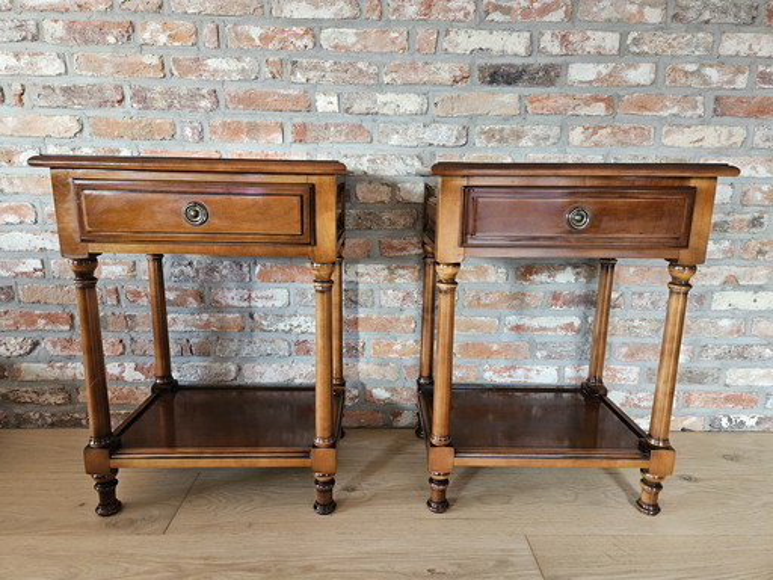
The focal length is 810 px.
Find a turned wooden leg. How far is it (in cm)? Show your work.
Pixel: (94, 385)
Edge pixels: (82, 259), (106, 512)
Size in pixels = √((106 - 82)² + (512 - 259)²) = 254 px
Actual size ≈ 46.5 cm
Depth = focal length · actual size / size in pixels = 810 · 46.5 / 254 = 148.3 cm
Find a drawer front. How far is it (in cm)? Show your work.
Pixel: (194, 210)
Edge pixels: (79, 210), (311, 213)
Size in pixels = √((311 - 79)² + (213 - 210)²) = 232 px
Actual size ≈ 40.1 cm
Depth = focal length · actual size / size in pixels = 810 · 40.1 / 232 = 140.0 cm
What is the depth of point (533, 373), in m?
1.837
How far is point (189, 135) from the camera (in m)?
1.698
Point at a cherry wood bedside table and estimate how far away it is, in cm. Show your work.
Pixel: (207, 228)
Edge pixels: (174, 159), (319, 512)
Size in pixels = √((319 - 174)² + (512 - 159)²) = 382 px
Actual size ≈ 66.6 cm
Depth = focal length · actual size / size in pixels = 810 · 66.6 / 382 = 141.2 cm
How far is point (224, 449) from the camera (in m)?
1.510
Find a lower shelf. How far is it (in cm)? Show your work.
Pixel: (222, 428)
Edge pixels: (117, 437), (340, 416)
Size in pixels = √((340 - 117)² + (437 - 416)²) = 224 px
Actual size ≈ 44.3 cm
Depth = focal length · actual size / size in pixels = 810 · 44.3 / 224 = 160.2 cm
